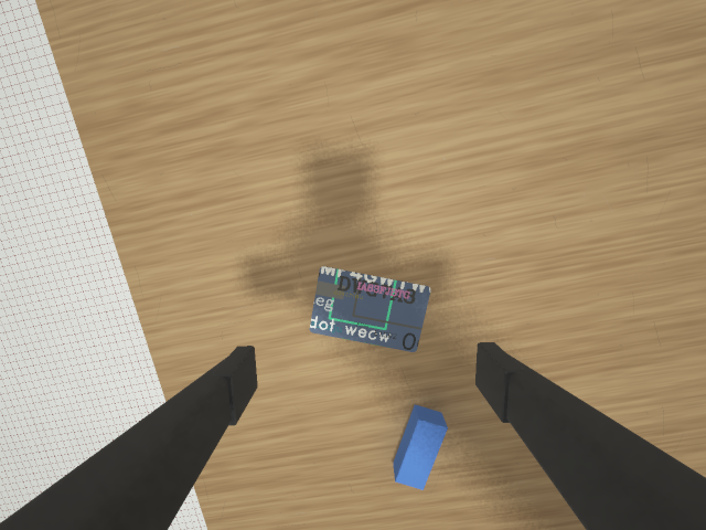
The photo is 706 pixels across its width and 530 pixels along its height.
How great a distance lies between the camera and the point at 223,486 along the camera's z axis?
0.842 ft

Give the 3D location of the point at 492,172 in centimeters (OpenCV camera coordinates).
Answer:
(9.9, -6.5, 20.7)

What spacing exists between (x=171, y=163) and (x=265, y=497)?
0.287 meters

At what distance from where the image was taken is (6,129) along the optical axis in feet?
2.934

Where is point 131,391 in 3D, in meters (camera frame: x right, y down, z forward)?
(-0.766, 0.437, 1.012)

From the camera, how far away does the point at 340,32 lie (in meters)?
0.198

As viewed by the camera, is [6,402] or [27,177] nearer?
[27,177]

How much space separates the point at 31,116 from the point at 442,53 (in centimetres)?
128.0

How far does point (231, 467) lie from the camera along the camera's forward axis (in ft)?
0.831

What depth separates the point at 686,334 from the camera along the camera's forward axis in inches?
8.60

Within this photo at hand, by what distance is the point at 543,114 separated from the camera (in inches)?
7.88

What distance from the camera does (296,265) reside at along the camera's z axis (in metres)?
0.224

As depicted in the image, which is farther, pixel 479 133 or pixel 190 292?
pixel 190 292

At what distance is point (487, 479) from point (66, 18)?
47.2 cm

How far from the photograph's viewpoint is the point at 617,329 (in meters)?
0.220

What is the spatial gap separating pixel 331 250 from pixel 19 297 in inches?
52.76

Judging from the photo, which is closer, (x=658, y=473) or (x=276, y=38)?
(x=658, y=473)
